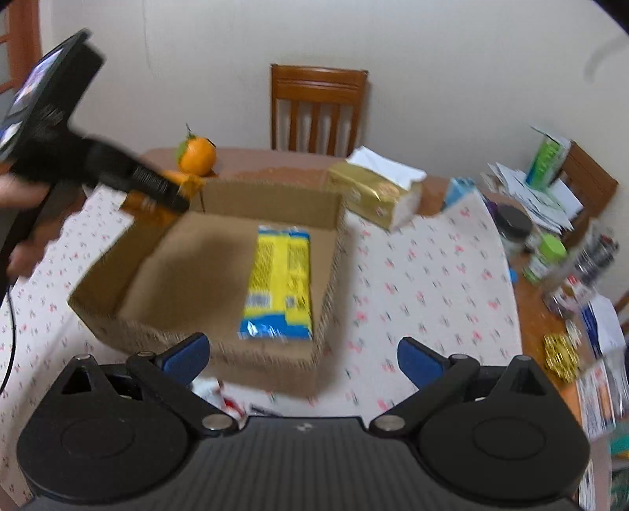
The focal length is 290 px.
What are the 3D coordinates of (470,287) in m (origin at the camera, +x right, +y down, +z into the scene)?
(0.232, 0.026, 0.362)

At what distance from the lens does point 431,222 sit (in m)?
0.459

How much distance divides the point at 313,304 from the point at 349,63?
1077mm

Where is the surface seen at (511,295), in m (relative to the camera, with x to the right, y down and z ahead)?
(0.276, 0.034, 0.318)

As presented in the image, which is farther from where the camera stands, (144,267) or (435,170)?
(435,170)

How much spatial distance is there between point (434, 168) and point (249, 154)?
3.087ft

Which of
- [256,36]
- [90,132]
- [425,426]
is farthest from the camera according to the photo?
[90,132]

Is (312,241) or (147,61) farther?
(147,61)

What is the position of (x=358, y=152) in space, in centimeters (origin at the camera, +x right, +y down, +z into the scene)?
(9.7, -20.9, 48.9)

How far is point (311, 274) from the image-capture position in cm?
35.2

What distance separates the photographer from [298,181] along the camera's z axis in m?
0.534

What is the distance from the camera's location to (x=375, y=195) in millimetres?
411

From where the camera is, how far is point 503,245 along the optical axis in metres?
0.365

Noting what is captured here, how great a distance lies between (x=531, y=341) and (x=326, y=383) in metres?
0.286

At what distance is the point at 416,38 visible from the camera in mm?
803

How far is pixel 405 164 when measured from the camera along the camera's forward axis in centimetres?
120.9

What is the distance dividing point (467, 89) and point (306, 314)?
118.4cm

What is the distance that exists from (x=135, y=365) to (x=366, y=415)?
0.755ft

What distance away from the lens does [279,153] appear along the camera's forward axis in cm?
62.0

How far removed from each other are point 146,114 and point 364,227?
4.741 ft

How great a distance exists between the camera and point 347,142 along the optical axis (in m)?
1.135

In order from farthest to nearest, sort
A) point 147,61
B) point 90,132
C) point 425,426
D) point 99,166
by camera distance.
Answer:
1. point 90,132
2. point 147,61
3. point 99,166
4. point 425,426

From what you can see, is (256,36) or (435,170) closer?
(256,36)
